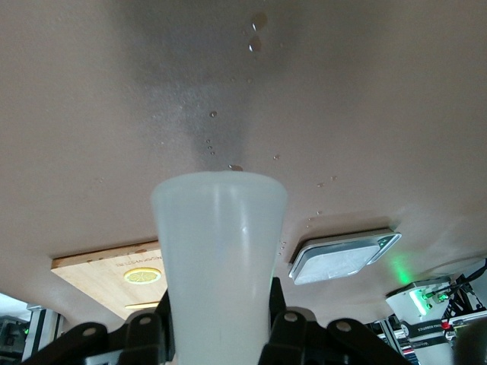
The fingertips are 16.6 cm off the table.
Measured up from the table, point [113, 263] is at 1.7 cm.
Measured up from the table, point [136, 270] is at 1.8 cm.
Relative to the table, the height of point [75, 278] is 1.7 cm.
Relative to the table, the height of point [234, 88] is 0.0 cm.
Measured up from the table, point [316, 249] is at 2.7 cm.
